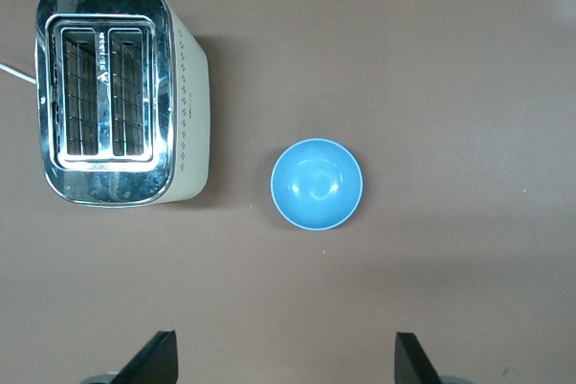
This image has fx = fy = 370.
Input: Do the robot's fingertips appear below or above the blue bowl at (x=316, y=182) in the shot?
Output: The robot's fingertips appear below the blue bowl at (x=316, y=182) in the shot.
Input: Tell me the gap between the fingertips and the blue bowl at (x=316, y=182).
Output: About 0.432m straight-line.
